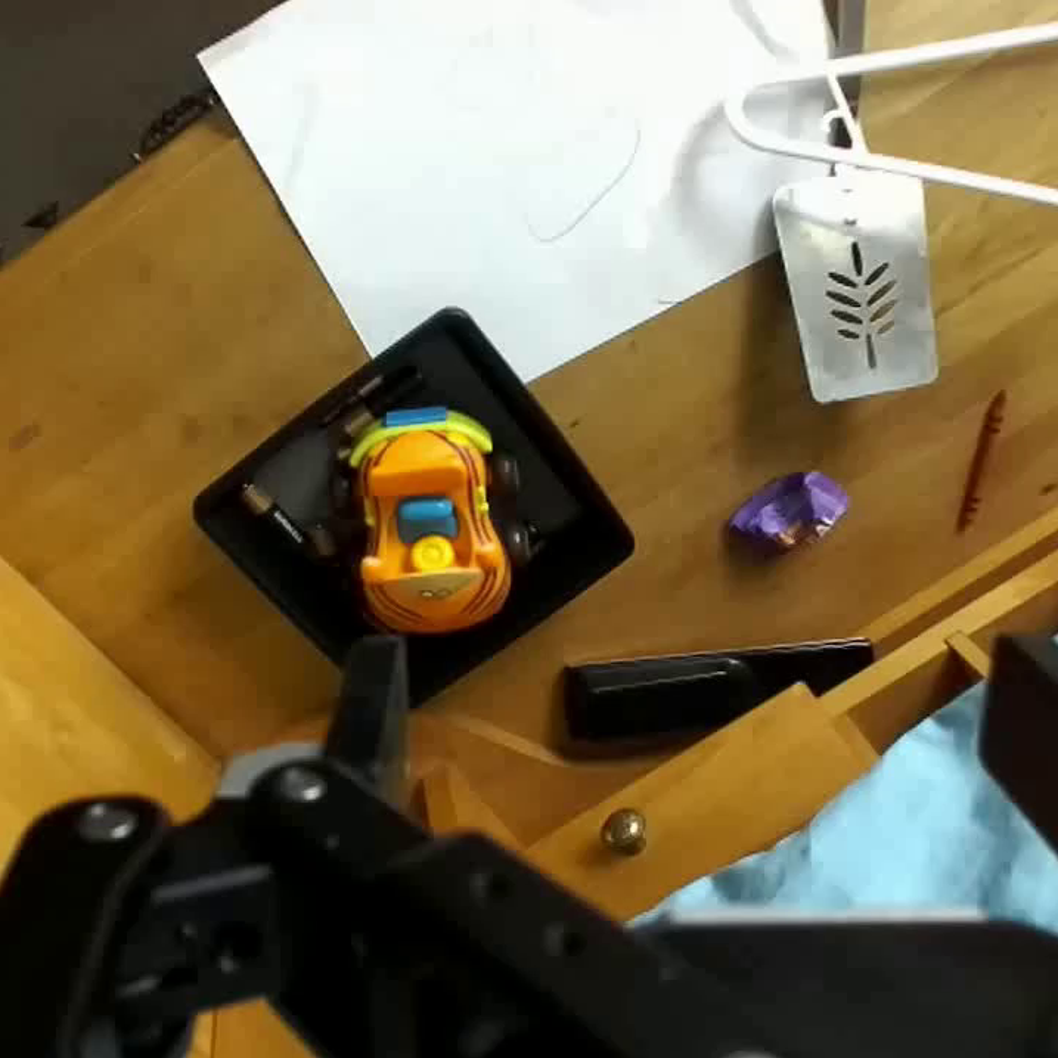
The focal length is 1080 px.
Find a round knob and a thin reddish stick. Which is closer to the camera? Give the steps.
Round knob: at (624, 831), depth ≈ 48.2 cm
Thin reddish stick: at (979, 459), depth ≈ 65.6 cm
Depths: 48.2 < 65.6
Answer: round knob
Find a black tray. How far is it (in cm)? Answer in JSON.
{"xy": [579, 520], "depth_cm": 62.0}
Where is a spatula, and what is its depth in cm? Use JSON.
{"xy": [815, 295], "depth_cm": 56.9}
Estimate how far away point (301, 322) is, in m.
0.559
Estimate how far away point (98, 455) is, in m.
0.571
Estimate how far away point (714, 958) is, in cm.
9.2
